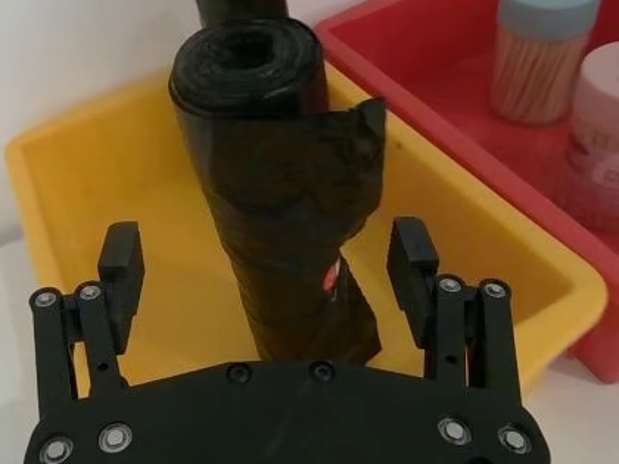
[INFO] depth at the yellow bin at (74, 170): 33.0 centimetres
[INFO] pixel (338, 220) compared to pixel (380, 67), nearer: pixel (338, 220)
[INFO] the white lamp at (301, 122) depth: not found
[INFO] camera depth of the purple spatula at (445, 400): no purple spatula in view
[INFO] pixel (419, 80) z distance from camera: 41.2 centimetres
